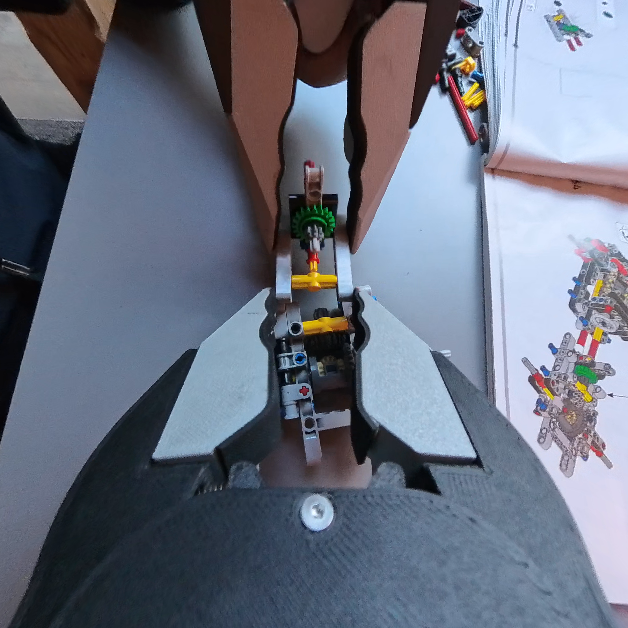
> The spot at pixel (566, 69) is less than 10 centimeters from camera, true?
no
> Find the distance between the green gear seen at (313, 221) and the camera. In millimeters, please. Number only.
142
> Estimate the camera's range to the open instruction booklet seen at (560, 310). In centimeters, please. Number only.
18.2
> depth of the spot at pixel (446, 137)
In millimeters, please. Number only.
217
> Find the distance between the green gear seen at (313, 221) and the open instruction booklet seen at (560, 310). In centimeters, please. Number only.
17.1
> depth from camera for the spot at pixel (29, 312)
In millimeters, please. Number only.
214
